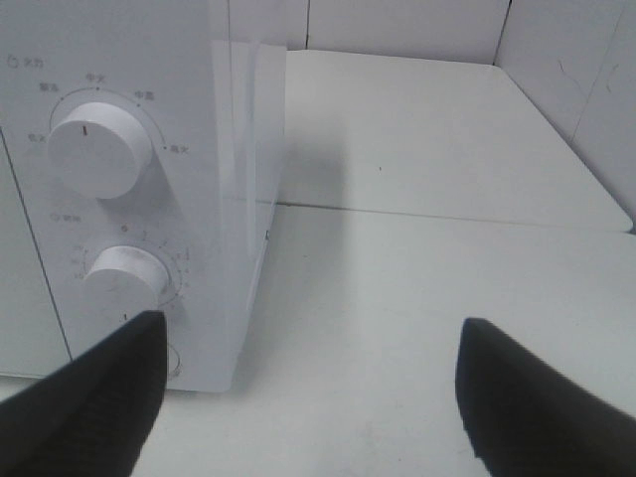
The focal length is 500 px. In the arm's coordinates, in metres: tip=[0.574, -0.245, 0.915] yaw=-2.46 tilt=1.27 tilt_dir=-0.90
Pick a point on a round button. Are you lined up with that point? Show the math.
Round button: at (100, 148)
Going straight down, the gripper lands: below the picture
Offset right in the picture ≈ -0.085 m
Offset up in the picture ≈ 0.099 m
Picture right, in the arm's axes = (cos(yaw), sin(yaw)) = (cos(-2.46), sin(-2.46)) = (-0.777, -0.630)
Picture up, in the arm's axes = (-sin(yaw), cos(yaw)) = (0.630, -0.777)
Move = offset right × picture right + offset up × picture up = -0.085 × (-0.777, -0.630) + 0.099 × (0.630, -0.777) = (0.128, -0.023) m
Target = tip + move = (0.574, -0.245) + (0.128, -0.023) = (0.702, -0.268) m
Distance to move = √(0.128² + (-0.023)²) = 0.130 m
Lined up (within 0.02 m)? 0.130 ≥ 0.02, so no
